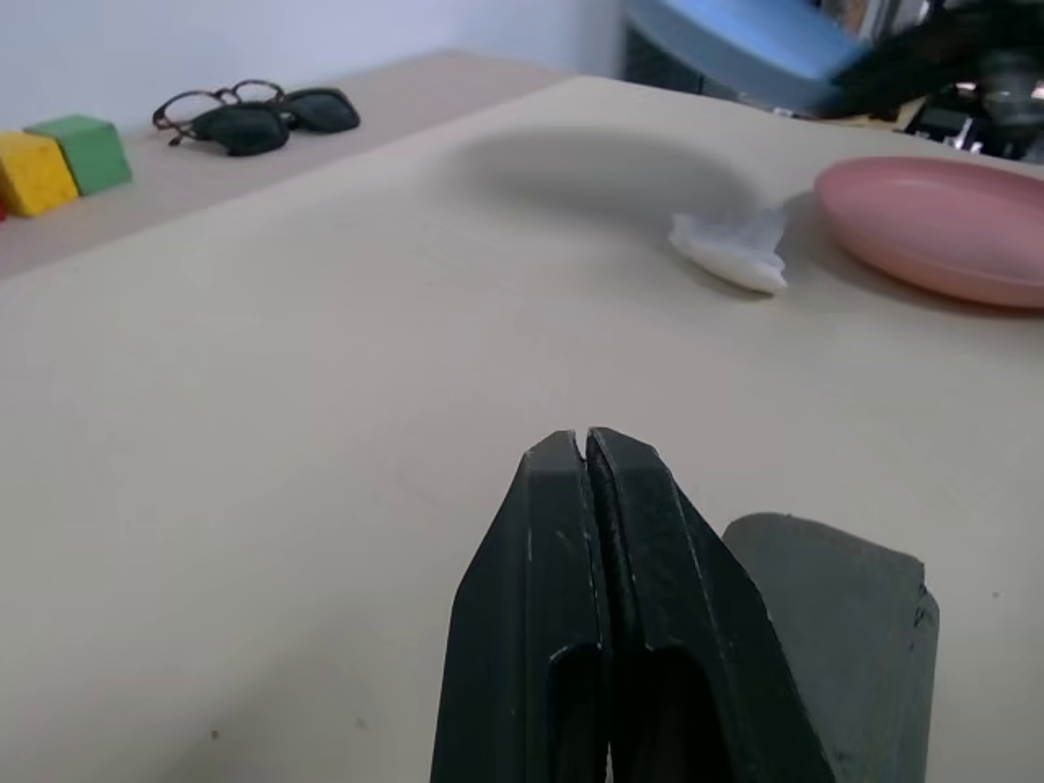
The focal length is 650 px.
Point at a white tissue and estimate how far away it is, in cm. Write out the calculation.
Position in the image: (734, 248)
Edges: (679, 251), (774, 251)
Size in pixels = 774 − 679 = 95 px
Physical size ≈ 5.1 cm
Depth = focal length × physical size ÷ size in pixels = 650 × 5.1 ÷ 95 = 34.9 cm
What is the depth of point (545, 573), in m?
0.06
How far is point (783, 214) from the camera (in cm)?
40.6
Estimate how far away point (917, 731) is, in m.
0.13
